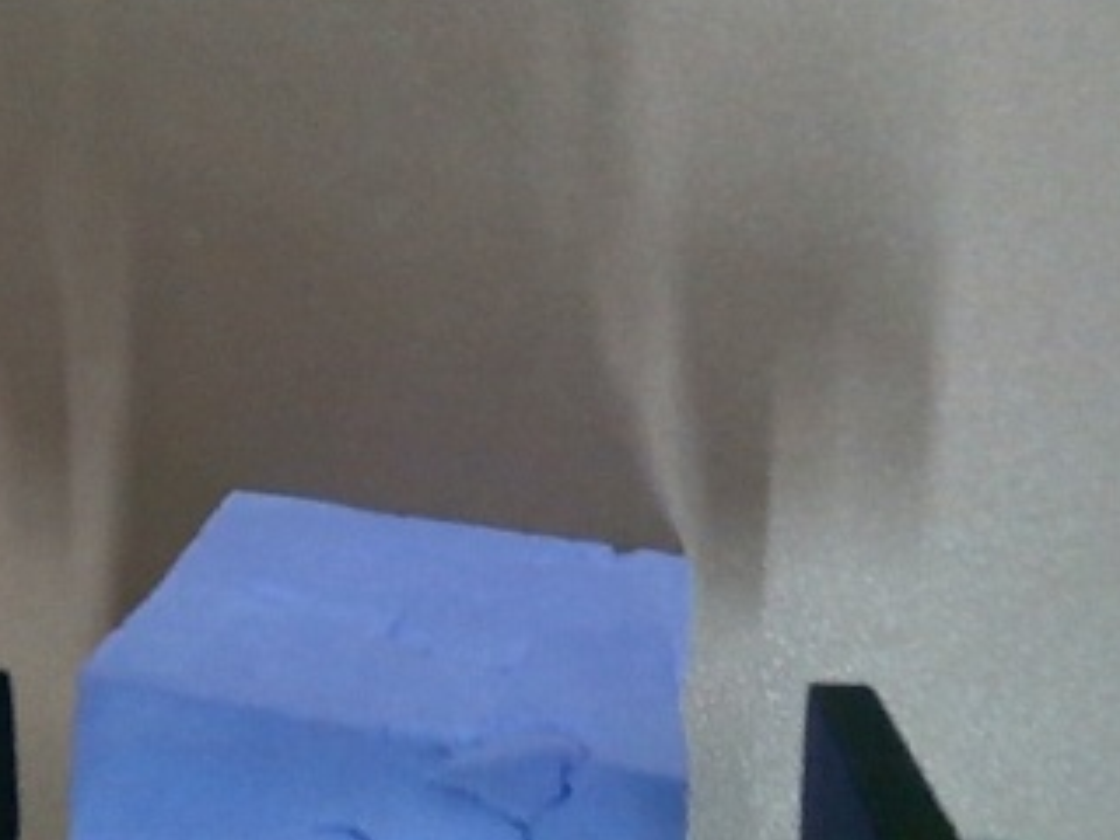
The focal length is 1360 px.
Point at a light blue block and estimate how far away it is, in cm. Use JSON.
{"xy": [383, 778], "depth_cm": 12.0}
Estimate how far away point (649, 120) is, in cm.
17.3
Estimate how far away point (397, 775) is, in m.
0.120
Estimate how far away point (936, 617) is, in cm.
17.8
